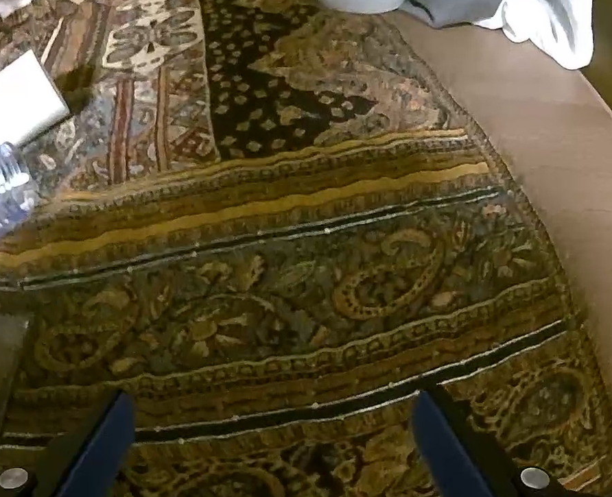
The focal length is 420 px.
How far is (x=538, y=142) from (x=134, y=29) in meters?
0.406

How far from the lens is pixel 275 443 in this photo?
0.177 m

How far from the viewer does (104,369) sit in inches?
7.68

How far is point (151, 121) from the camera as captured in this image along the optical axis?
29.7 centimetres

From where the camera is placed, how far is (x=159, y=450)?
17.4cm

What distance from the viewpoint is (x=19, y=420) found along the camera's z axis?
177mm

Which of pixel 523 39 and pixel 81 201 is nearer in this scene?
pixel 81 201

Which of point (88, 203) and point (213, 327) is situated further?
point (88, 203)

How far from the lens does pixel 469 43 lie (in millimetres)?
357

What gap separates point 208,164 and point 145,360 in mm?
133

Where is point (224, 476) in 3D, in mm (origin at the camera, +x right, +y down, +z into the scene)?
(-36, 103, 168)

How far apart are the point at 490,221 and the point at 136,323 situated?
21.3 cm

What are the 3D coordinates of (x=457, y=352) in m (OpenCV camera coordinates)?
(0.077, 0.051, 0.198)

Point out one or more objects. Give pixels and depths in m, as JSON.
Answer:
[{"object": "patterned cloth", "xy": [301, 274], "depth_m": 0.224}]

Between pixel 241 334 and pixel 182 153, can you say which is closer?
pixel 241 334

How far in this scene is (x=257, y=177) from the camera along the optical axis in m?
0.261

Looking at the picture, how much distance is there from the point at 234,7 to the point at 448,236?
337mm

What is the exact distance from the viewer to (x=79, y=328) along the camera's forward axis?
208 millimetres
